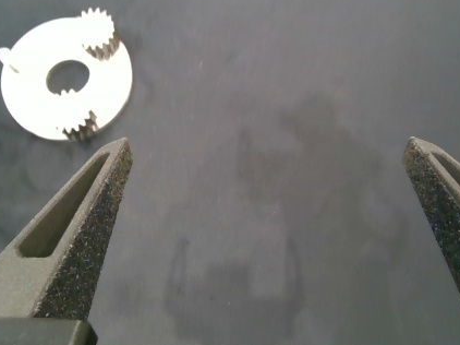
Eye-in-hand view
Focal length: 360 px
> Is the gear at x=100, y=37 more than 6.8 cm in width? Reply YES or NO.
NO.
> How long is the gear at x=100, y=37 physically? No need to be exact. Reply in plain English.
About 5 cm, I think.
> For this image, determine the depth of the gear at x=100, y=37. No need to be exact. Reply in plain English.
It's about 36 cm away.
